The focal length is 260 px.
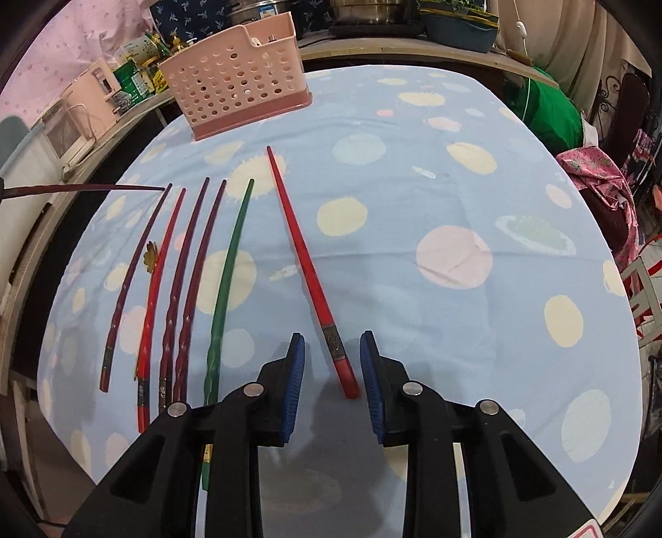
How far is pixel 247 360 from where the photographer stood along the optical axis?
0.131 meters

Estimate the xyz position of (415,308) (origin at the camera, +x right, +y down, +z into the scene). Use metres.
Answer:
(0.043, 0.016, 0.129)

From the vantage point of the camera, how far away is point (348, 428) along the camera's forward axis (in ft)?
0.348

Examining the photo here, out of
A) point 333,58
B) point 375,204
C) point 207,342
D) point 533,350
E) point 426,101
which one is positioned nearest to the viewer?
point 533,350

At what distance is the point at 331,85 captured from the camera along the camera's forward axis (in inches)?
12.52

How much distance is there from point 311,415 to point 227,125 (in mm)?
357

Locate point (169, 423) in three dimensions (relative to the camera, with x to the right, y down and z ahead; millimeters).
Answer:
(-50, 44, 57)

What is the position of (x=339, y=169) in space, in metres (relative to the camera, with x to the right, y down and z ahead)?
(0.005, -0.087, 0.193)

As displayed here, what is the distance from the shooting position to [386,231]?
156 millimetres

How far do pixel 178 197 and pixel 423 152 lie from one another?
9.67 inches

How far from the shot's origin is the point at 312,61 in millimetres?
424

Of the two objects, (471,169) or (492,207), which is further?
(471,169)

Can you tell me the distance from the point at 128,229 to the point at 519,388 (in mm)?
375

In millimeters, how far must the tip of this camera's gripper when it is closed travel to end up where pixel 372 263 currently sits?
53

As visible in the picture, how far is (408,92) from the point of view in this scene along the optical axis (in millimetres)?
269

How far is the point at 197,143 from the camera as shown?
11.62 inches

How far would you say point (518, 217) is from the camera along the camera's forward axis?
146mm

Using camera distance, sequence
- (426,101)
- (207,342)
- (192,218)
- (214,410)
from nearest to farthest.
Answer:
(214,410) → (207,342) → (192,218) → (426,101)

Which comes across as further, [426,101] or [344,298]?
[426,101]

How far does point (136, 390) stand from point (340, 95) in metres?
0.394

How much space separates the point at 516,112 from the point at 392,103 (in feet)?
2.165

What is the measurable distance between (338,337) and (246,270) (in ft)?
0.251

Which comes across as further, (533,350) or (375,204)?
(375,204)

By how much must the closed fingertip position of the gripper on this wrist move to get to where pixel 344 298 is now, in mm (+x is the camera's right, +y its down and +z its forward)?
(5, -26, 10)

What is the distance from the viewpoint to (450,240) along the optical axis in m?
0.145

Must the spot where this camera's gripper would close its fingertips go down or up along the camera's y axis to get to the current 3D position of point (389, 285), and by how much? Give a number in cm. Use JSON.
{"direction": "up", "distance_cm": 3.2}

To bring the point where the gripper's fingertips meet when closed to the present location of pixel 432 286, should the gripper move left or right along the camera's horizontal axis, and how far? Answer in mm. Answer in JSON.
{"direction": "right", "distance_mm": 54}
